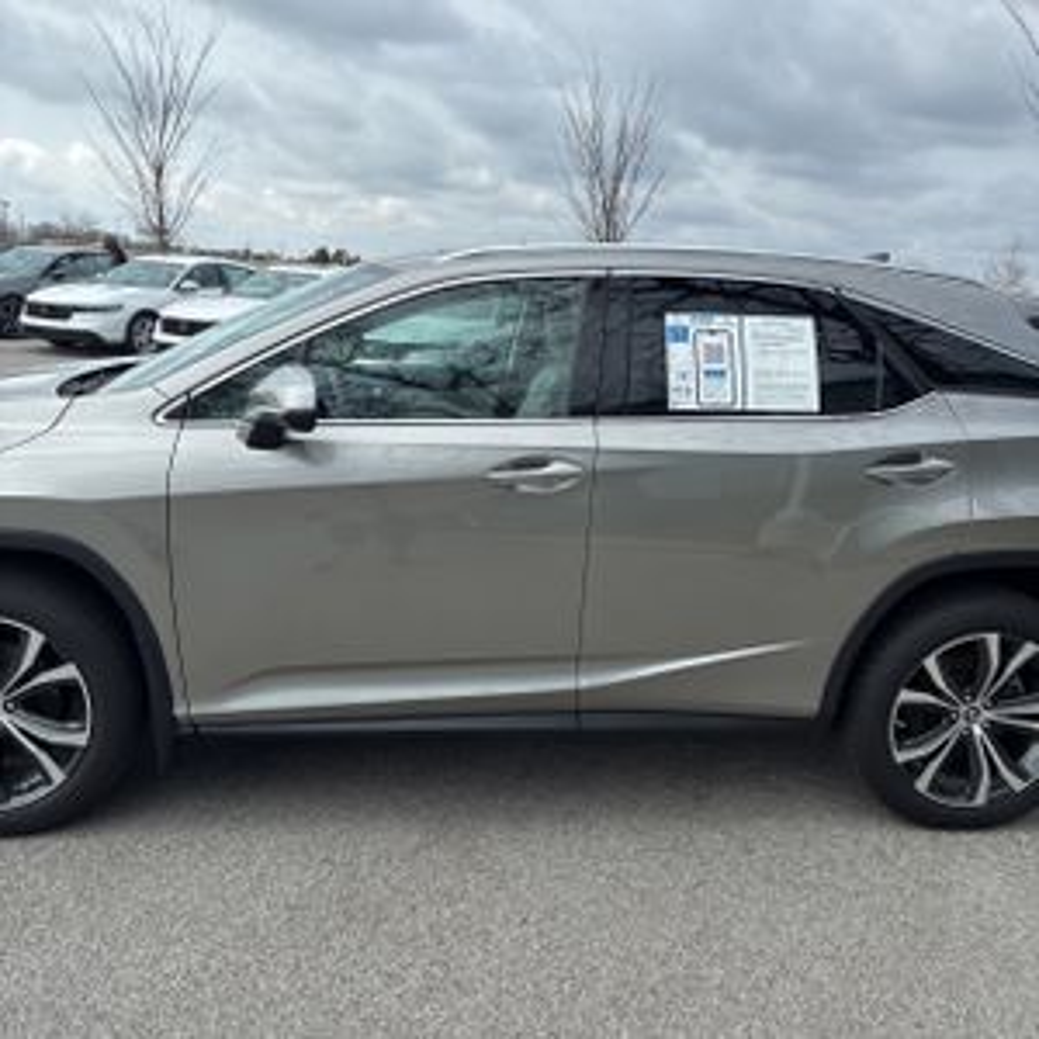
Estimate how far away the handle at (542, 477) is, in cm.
279.1
